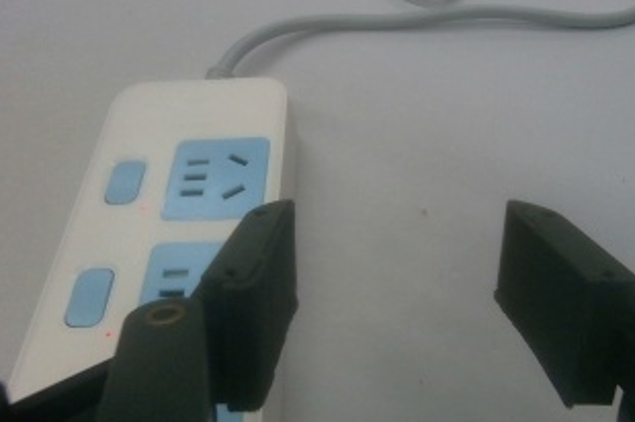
At what distance from the camera does the blue switch at (91, 293) appear?
a. 0.133 m
b. 0.212 m
a. 0.133 m

If you measured the blue switch at (91, 293) with a tape, what would you get along its longest side?
a. 0.018 m
b. 0.051 m
c. 0.030 m
a. 0.018 m

How far is the blue switch at (91, 293) to the power strip at (193, 158)?
a. 0.027 m
b. 0.055 m
c. 0.114 m
b. 0.055 m

